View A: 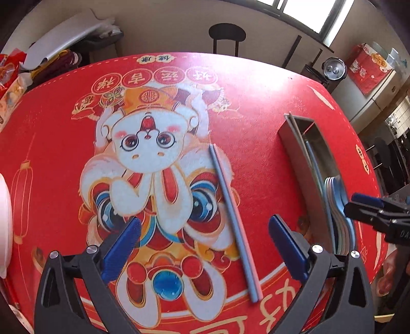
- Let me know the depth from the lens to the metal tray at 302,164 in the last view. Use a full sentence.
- Measured from the camera, the metal tray at 302,164 in the last view is 8.4 inches away.
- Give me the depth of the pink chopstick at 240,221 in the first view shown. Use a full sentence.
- The depth of the pink chopstick at 240,221 in the first view shown is 7.3 inches.
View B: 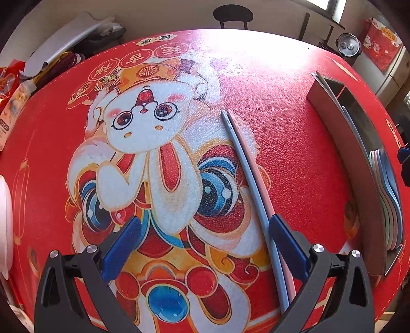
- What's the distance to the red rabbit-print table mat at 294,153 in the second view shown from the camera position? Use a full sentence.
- From where the picture was taken, the red rabbit-print table mat at 294,153 in the second view shown is about 5.7 inches away.
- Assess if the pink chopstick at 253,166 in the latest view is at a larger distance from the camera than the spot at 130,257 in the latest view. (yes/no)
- Yes.
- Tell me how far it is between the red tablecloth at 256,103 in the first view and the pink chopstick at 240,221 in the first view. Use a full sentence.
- In the real scene, the red tablecloth at 256,103 in the first view and the pink chopstick at 240,221 in the first view are separated by 9.7 inches, point to point.
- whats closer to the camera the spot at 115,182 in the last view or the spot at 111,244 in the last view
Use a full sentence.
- Weighing the spot at 115,182 in the last view against the spot at 111,244 in the last view for camera distance, the nearer is the spot at 111,244 in the last view.
